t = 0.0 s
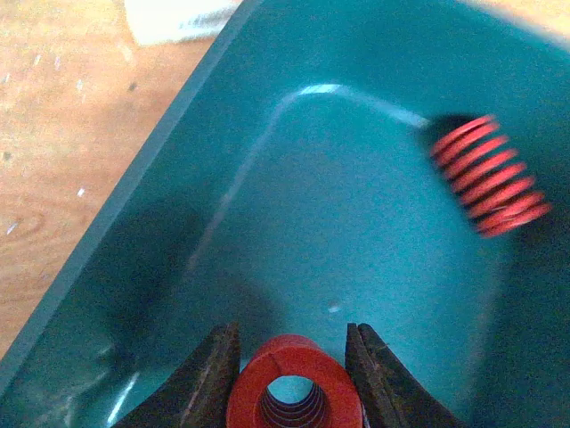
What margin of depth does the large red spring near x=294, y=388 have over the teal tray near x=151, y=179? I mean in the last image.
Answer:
Around 40 millimetres, I think.
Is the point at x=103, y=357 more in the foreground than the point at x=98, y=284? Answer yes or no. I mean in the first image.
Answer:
No.
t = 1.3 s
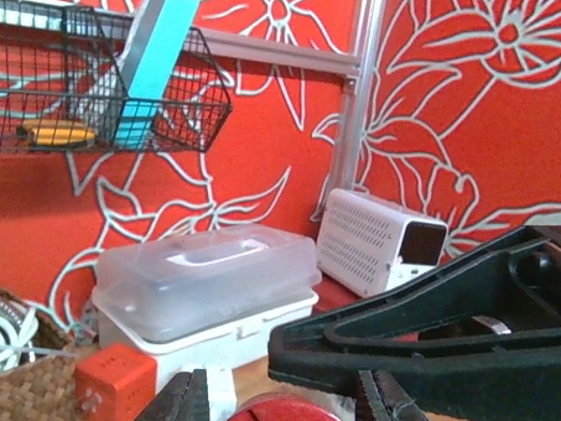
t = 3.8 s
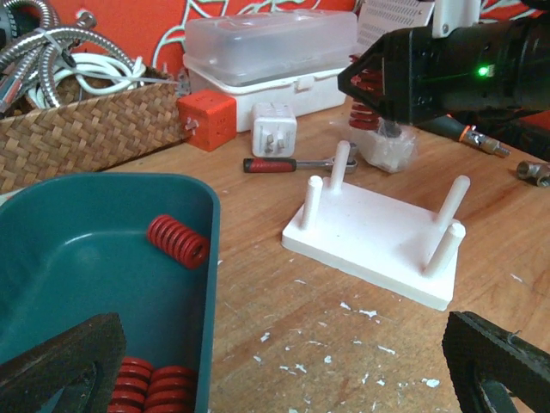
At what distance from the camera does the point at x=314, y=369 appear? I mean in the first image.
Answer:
The point at x=314, y=369 sits about 81 millimetres away.
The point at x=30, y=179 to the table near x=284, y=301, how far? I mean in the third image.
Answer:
About 289 millimetres, straight-line.
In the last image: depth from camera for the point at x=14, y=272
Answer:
About 250 millimetres from the camera.
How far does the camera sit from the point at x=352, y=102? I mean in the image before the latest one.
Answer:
Somewhere near 843 millimetres.
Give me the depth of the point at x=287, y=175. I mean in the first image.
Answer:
Around 174 millimetres.
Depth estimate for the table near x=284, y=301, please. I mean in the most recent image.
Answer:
The depth is 282 millimetres.
